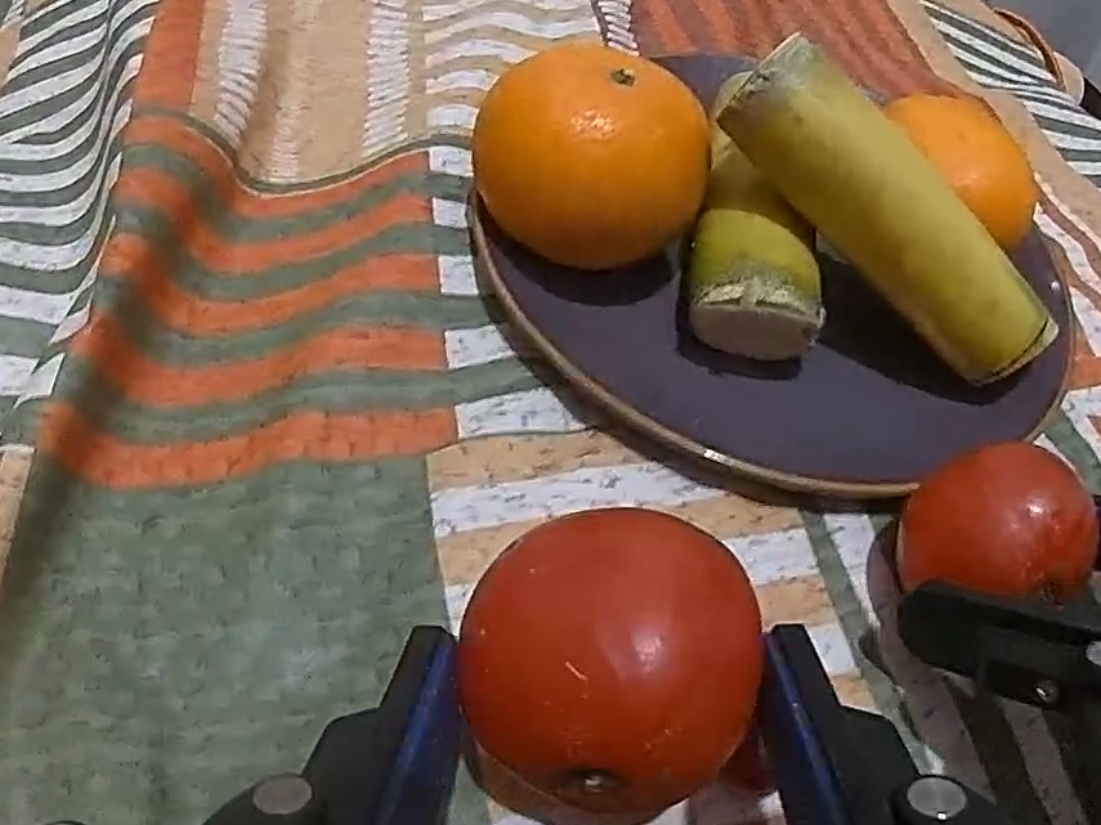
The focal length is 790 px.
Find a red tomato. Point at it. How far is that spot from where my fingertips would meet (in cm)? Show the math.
Where the fingertips would meet: at (614, 650), depth ≈ 13.1 cm
Red tomato: at (614, 627), depth ≈ 10.3 cm
Forward = object depth − fingertip depth = 10.3 − 13.1 = -2.8 cm
Right of the fingertips ≈ 0.0 cm
Down from the fingertips ≈ -1.1 cm
Total distance = √(forward² + right² + down²) = √((-2.8)² + 0.0² + (-1.1)²) = 3.0 cm
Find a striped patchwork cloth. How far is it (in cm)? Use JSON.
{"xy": [71, 453], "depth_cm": 14.8}
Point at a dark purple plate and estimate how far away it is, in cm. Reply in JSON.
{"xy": [858, 418], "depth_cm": 20.4}
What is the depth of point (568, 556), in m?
0.112
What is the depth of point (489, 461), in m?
0.180
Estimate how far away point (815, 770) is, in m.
0.085
